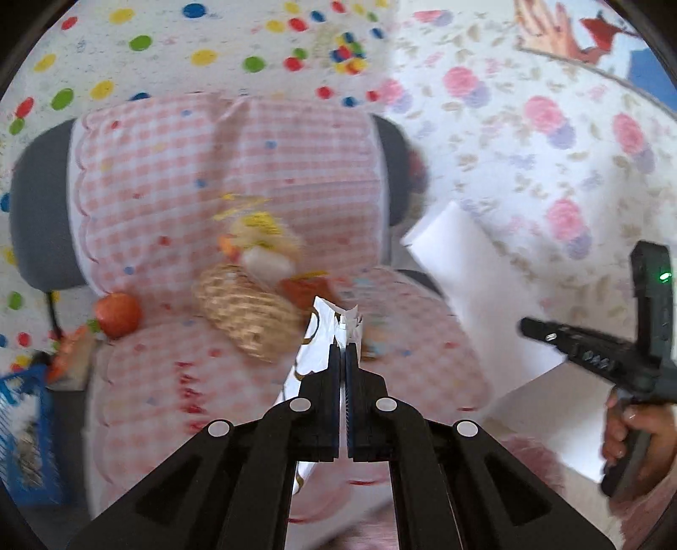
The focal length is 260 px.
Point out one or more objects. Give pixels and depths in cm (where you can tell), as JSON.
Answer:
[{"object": "blue plastic basket", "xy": [26, 427]}, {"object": "red round fruit", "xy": [117, 315], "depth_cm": 27.4}]

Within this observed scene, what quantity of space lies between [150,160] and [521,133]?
0.77m

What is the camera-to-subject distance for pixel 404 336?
366 mm

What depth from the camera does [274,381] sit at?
0.26 metres

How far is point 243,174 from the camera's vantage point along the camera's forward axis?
0.35 meters

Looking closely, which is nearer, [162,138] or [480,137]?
[162,138]

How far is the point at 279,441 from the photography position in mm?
58

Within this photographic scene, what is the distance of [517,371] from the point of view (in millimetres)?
205

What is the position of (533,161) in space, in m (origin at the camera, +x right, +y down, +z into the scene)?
(0.477, -0.313, 0.455)

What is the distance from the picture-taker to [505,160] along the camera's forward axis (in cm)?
51.0

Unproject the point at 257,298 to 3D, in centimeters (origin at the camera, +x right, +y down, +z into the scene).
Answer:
(-9.1, 1.0, 27.5)

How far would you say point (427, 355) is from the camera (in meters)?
0.33

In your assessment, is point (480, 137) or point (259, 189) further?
point (480, 137)

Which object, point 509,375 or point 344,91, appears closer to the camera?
point 509,375

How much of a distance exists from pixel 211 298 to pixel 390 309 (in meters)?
0.28

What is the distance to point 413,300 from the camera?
0.46m

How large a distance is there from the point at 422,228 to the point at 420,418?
0.24 meters

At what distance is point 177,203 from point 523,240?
2.417 ft
